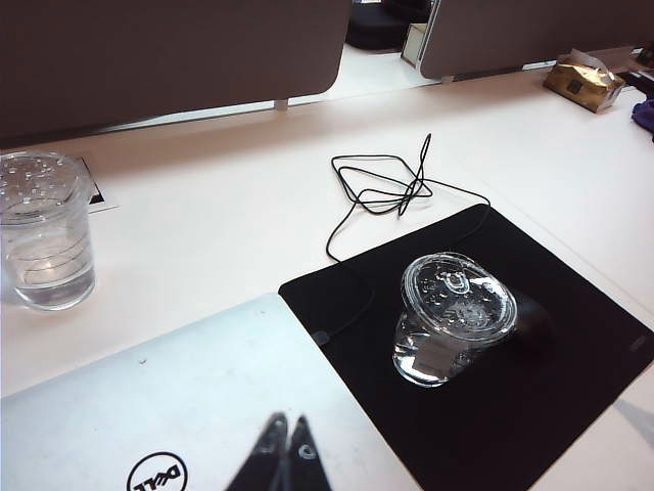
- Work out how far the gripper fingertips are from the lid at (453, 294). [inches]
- 12.3 in
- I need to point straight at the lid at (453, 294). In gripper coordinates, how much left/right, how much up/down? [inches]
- Right by 4.1 in and down by 5.6 in
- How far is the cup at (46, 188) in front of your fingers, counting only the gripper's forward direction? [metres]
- 0.283 m
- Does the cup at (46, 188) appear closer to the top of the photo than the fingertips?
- Yes
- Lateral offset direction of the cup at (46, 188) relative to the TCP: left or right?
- Left
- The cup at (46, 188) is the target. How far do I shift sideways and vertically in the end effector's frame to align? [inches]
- Left by 8.9 in and down by 2.4 in
